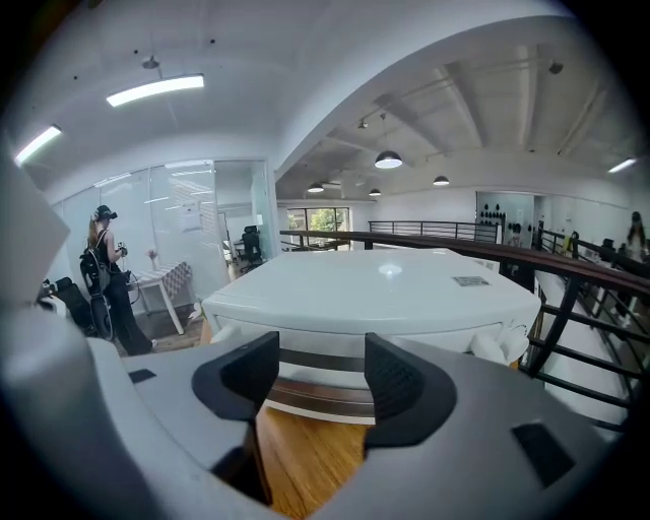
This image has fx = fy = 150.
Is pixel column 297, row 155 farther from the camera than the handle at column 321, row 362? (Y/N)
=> Y.
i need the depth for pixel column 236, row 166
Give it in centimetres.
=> About 247 centimetres.
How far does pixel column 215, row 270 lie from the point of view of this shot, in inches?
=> Its depth is about 97 inches.
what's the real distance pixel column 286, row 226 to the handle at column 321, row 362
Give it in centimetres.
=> Approximately 564 centimetres.
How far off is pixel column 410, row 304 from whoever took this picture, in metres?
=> Its depth is about 0.14 metres.
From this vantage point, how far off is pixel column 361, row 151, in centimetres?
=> Its depth is about 402 centimetres.
